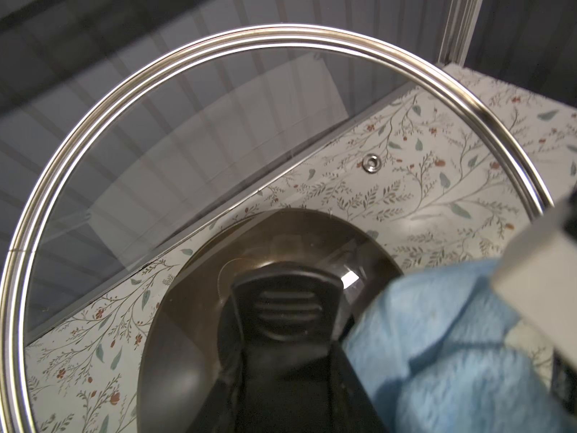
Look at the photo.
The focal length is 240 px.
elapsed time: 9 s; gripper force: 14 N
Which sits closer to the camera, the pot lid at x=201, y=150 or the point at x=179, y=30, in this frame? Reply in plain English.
Of the pot lid at x=201, y=150 and the point at x=179, y=30, the shallower in depth is the point at x=179, y=30.
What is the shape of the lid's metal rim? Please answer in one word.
Round
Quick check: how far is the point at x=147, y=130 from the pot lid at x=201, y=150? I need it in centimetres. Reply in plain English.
The straight-line distance between the point at x=147, y=130 and the pot lid at x=201, y=150 is 9 centimeters.
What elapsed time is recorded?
9 s
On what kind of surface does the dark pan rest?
The dark pan rests on a white surface with a floral pattern.
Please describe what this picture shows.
A black gripper is seen above a dark, round pan on a floral-patterned surface, with a metal-rimmed glass lid and a light blue cloth also in view.
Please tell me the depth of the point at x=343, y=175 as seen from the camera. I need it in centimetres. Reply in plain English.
The distance from the camera to the point at x=343, y=175 comes out to 45 centimeters.
